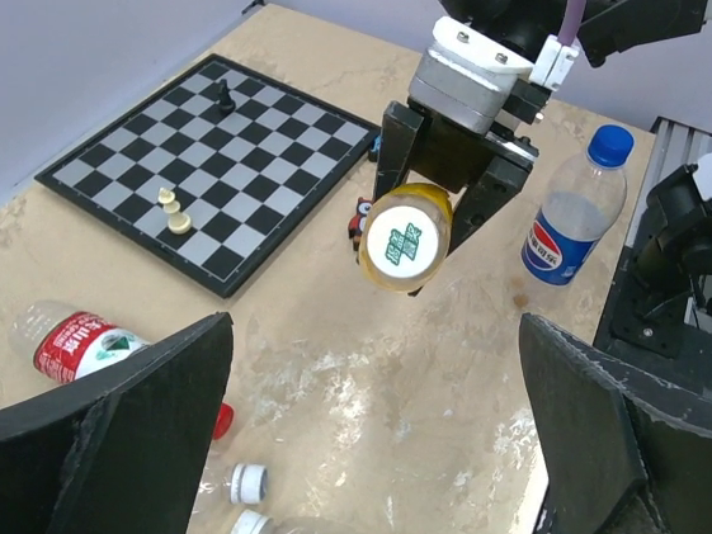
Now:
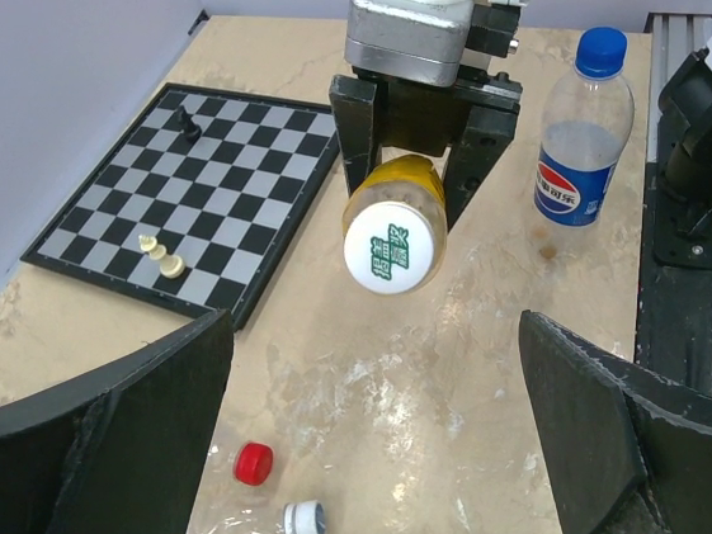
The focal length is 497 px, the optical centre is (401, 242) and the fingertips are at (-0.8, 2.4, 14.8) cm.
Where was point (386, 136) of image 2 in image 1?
[416, 162]
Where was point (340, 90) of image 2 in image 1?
[393, 114]
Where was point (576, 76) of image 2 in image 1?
[586, 159]
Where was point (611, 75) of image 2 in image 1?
[614, 167]
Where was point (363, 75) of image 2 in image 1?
[414, 107]
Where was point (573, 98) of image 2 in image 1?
[578, 175]
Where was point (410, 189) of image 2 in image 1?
[429, 205]
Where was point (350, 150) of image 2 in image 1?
[385, 164]
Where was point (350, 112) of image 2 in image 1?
[396, 133]
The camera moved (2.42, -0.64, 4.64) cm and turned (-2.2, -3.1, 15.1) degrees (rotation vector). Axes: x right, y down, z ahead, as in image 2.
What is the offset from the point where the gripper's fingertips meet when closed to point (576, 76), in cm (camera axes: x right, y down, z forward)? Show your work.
In image 1: (586, 159)
Lens distortion: small, but the point shifts too little to triangulate reliably
Depth by eye ≈ 33.7 cm
Right of the camera ≈ 12.0 cm
Down from the camera ≈ -11.4 cm
Offset = (right, down, depth) - fingertips = (12.0, -11.4, 33.7) - (-0.8, 2.4, 14.8) = (12.8, -13.8, 18.9) cm
If I closed now, would that point be between the fingertips? no
